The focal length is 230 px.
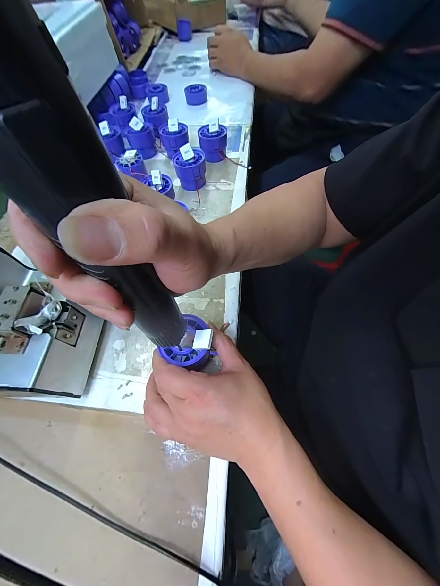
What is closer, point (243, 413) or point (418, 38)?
point (243, 413)

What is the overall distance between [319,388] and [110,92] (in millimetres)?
775

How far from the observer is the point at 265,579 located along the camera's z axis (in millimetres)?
678

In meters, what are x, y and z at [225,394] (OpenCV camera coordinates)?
(0.005, 0.090, 0.202)

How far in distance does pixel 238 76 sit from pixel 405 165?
0.687m

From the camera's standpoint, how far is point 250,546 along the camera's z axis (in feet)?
2.313

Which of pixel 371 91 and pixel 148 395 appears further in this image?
pixel 371 91

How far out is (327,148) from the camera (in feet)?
2.096

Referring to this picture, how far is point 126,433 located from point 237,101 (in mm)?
733

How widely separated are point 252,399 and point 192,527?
0.125m

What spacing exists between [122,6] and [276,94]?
603 millimetres

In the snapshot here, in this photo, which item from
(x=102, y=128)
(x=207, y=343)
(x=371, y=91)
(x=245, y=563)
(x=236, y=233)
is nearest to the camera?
(x=236, y=233)

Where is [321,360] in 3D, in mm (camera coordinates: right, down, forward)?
(121, 80, 274)

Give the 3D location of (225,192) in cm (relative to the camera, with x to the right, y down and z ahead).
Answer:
(1.0, -18.4, 42.2)

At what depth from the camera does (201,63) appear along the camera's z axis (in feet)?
2.356

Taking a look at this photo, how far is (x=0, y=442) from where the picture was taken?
0.808ft

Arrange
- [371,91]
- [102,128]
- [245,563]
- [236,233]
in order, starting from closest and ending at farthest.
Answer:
[236,233]
[102,128]
[371,91]
[245,563]

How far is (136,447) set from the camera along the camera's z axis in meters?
0.235

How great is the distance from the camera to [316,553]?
6.67 inches

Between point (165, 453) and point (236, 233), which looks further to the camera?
point (165, 453)

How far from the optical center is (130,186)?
0.124 m

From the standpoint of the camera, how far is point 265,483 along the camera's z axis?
0.192 m

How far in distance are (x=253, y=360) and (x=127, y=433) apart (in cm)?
31.8
